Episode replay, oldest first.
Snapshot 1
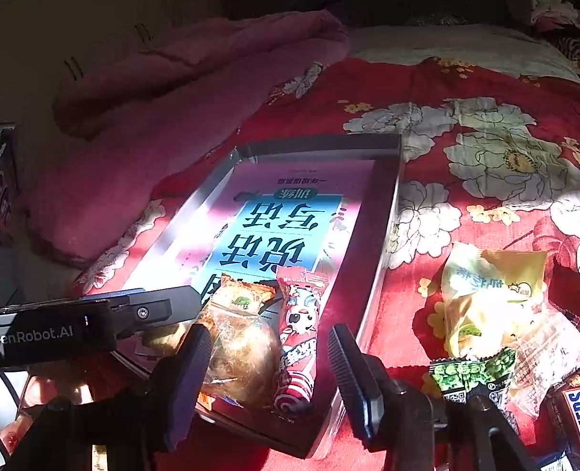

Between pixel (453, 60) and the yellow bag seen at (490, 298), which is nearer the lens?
The yellow bag seen at (490, 298)
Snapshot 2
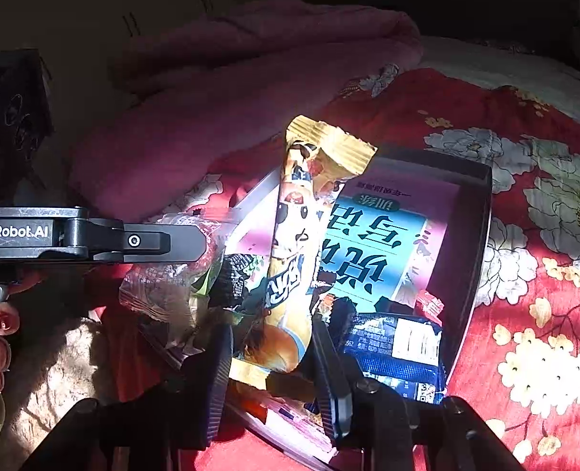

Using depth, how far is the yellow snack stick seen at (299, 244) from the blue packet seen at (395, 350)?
7.8 centimeters
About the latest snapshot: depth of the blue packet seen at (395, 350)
12.7 centimeters
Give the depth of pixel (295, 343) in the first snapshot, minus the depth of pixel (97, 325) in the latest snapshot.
-11.0 centimeters
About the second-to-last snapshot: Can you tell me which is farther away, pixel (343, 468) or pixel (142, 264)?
Pixel (142, 264)
